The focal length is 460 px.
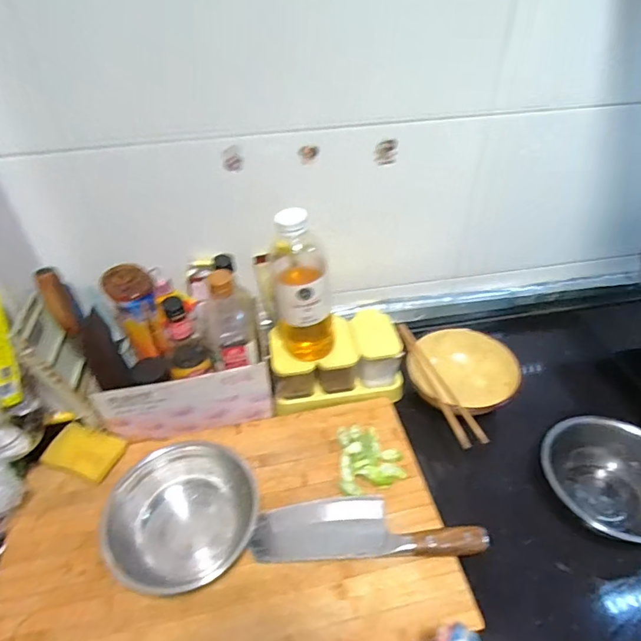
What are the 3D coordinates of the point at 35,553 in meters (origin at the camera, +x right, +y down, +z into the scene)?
(-0.351, 0.287, 0.572)

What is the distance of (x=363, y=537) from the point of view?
59.3 centimetres

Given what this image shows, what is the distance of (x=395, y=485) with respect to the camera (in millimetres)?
638

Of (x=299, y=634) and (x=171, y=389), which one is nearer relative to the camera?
(x=299, y=634)

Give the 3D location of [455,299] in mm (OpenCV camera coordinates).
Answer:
(254, -39, 876)

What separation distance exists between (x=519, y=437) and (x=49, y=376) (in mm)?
752

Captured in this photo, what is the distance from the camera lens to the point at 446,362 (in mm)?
780

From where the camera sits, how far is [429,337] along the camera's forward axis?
79.4 cm

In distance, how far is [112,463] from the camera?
2.109 feet

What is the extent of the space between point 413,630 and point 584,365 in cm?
55.0

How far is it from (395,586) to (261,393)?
30.7 cm

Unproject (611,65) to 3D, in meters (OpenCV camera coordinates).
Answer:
(0.437, -0.383, 0.698)

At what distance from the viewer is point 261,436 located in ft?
2.292

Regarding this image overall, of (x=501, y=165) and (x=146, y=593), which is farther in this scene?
(x=501, y=165)

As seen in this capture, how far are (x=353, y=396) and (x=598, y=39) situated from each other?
644mm

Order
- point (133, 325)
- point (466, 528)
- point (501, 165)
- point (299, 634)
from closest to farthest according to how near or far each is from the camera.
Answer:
point (299, 634)
point (466, 528)
point (133, 325)
point (501, 165)

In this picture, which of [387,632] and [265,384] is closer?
[387,632]

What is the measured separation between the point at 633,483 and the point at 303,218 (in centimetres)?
57.8

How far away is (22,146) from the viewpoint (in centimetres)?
57.6

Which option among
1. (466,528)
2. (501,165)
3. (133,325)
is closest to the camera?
(466,528)

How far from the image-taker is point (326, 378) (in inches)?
29.58

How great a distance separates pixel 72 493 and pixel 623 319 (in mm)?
900

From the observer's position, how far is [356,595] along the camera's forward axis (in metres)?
0.547
